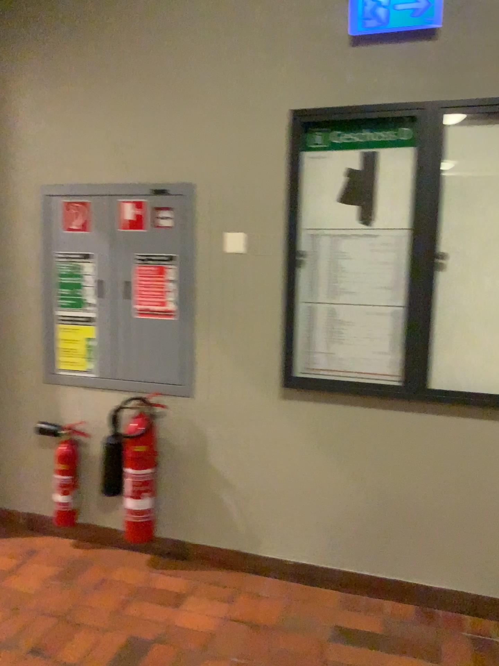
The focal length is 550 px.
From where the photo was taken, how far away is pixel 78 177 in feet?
8.44

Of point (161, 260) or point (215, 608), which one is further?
point (161, 260)

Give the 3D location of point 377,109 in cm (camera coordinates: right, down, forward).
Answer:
(49, -83, 213)

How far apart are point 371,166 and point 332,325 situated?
65 centimetres

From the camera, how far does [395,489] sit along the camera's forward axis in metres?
2.29

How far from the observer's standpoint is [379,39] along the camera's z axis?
2105mm

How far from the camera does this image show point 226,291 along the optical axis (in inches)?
95.7

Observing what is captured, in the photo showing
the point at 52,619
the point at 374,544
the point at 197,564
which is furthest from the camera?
the point at 197,564

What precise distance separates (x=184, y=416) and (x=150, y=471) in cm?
31

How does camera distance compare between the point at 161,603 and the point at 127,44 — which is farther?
the point at 127,44

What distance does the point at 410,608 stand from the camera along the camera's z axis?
7.34 feet

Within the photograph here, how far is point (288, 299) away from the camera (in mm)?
2336

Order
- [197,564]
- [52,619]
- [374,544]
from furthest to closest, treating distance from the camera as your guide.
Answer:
[197,564], [374,544], [52,619]

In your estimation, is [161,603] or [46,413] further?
[46,413]

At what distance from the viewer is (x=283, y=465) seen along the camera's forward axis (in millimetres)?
2426

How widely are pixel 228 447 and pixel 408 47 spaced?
179cm

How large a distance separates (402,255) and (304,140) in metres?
0.61

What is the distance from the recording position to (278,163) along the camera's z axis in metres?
2.31

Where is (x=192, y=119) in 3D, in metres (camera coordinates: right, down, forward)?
(-0.24, -0.89, 2.39)

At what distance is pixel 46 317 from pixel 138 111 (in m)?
1.05

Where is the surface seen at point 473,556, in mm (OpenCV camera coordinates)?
(908, 933, 2238)

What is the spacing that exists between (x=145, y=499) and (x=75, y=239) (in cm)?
128

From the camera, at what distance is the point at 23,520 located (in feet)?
9.24
